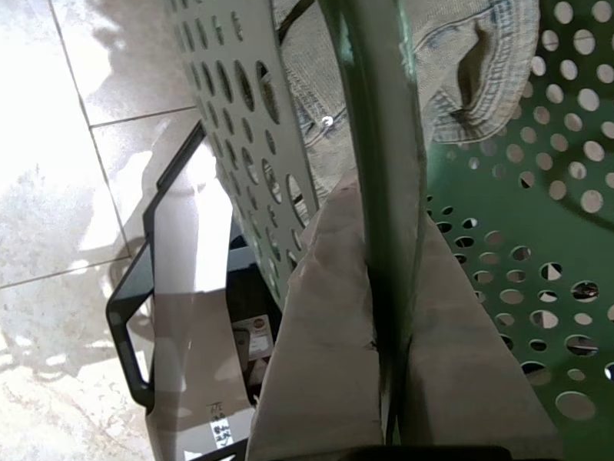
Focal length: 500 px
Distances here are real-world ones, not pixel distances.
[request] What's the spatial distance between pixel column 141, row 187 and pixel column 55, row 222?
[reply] ~14.3cm
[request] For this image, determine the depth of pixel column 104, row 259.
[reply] Maybe 84.1cm.
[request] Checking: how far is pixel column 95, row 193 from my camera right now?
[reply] Approximately 80.6cm.
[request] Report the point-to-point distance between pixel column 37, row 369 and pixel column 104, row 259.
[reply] approx 23.2cm
